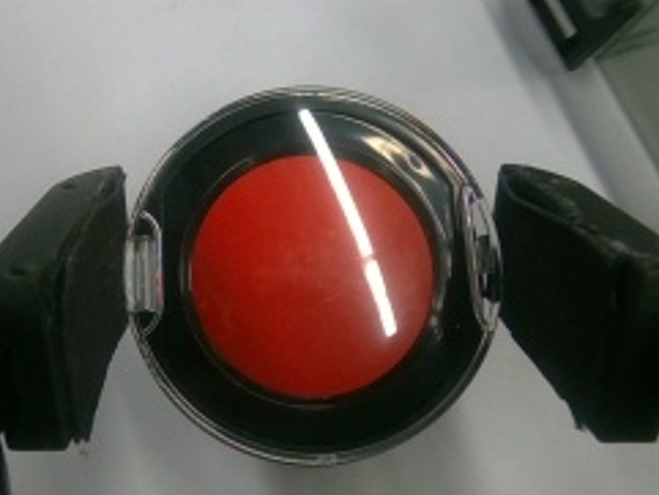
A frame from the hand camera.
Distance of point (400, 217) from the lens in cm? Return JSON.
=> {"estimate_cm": 8.9}
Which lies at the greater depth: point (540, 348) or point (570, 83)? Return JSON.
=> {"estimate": "point (570, 83)"}
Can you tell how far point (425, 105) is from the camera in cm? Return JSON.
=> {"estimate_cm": 14.6}
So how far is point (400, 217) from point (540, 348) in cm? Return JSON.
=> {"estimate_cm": 2.8}
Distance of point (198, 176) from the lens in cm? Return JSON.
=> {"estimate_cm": 8.8}
